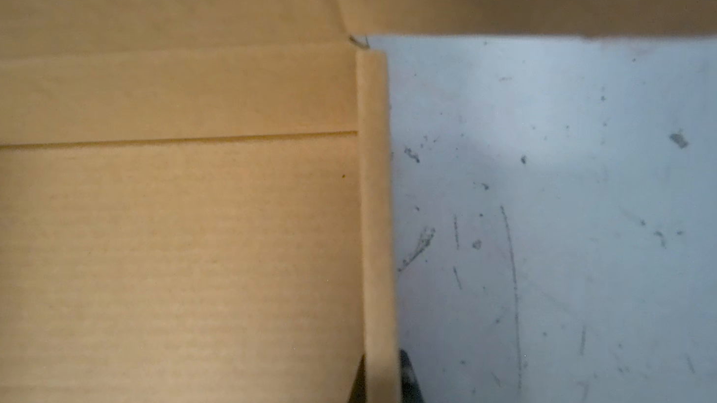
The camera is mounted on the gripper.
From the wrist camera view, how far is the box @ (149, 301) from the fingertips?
My estimate: 0.07 m.

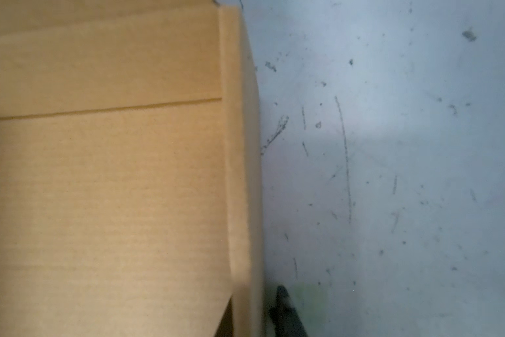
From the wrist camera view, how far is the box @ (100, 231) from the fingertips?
My estimate: 0.08 m.

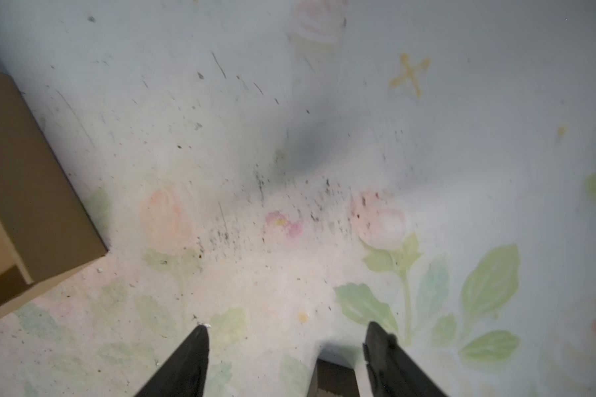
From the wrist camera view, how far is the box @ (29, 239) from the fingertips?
My estimate: 0.18 m.

